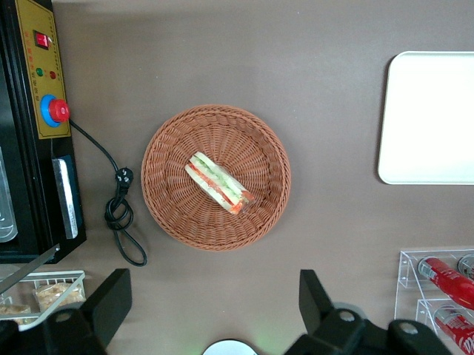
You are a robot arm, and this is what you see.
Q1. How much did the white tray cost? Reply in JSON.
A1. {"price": null, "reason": "can't tell from the photo"}

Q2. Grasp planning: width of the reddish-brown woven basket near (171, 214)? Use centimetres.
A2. 29.1

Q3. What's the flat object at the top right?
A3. A white rectangular tray

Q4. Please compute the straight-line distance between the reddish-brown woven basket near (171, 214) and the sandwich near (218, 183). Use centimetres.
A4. 14.6

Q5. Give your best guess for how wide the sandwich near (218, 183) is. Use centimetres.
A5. 5.2

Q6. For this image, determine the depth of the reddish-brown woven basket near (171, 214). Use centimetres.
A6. 60.4

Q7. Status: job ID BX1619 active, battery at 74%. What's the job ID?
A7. The job ID is BX1619.

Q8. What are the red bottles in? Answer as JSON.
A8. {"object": "red bottles", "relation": "in", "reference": "clear rack"}

